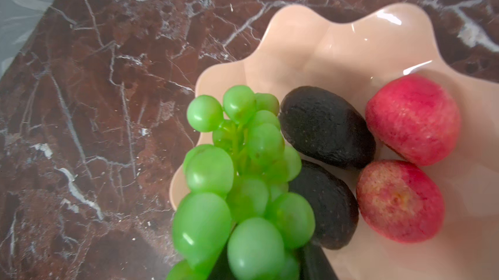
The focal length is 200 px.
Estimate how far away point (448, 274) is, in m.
0.13
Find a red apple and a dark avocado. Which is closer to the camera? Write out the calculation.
Red apple: pixel (400, 199), depth ≈ 13.3 cm
Dark avocado: pixel (324, 129), depth ≈ 15.7 cm
Depths: 13.3 < 15.7
Closer: red apple
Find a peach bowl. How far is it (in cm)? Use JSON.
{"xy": [483, 253], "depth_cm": 12.4}
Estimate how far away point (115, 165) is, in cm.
26.9
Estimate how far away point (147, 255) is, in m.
0.23
